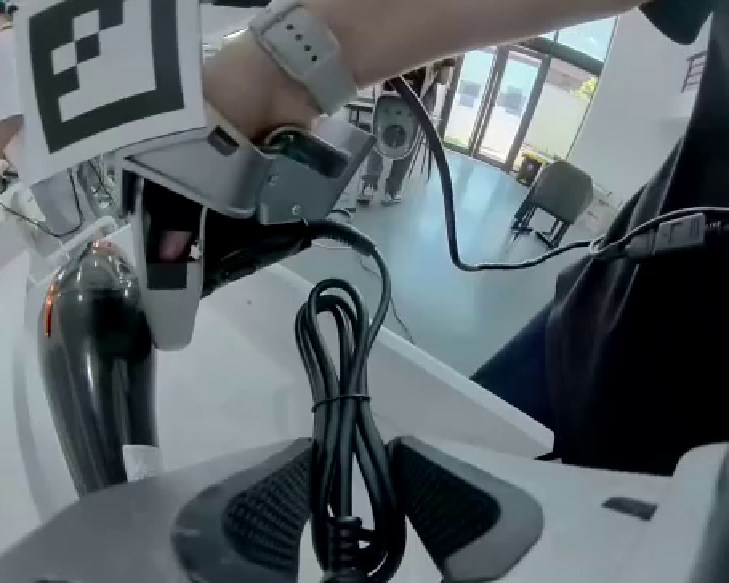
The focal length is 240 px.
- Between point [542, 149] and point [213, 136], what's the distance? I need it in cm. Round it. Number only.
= 570
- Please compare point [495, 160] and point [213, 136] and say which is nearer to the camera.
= point [213, 136]
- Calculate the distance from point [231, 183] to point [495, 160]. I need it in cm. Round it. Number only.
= 572
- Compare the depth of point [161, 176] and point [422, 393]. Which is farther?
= point [422, 393]
